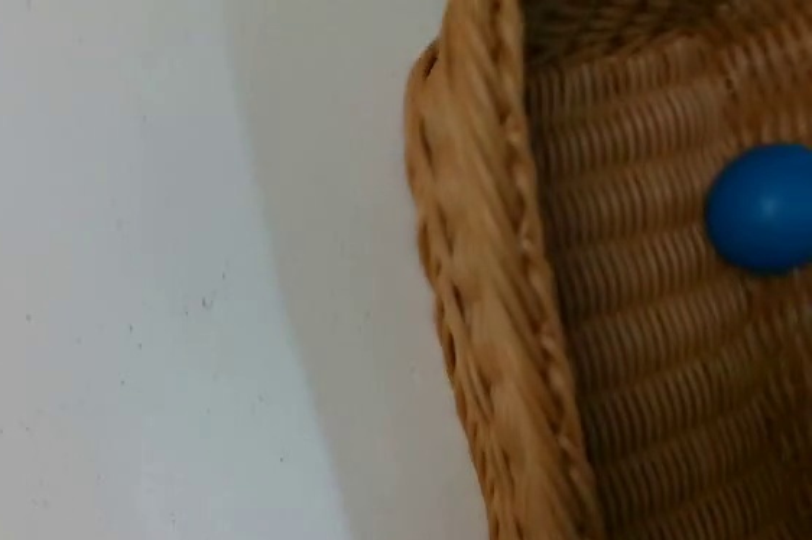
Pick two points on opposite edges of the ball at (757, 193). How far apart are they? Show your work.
True size: about 4.7 cm
Opposite edges: (757, 146), (757, 275)
Size in pixels = 275 - 146 = 129 px
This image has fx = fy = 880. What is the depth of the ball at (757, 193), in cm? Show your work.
Depth = focal length * true size / size in pixels = 880 * 4.7 / 129 = 32.1 cm
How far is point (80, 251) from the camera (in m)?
0.234
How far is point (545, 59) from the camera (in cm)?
30.6
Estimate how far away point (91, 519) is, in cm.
23.6
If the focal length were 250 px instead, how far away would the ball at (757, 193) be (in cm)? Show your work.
Depth = focal length * true size / size in pixels = 250 * 4.7 / 129 = 9.1 cm
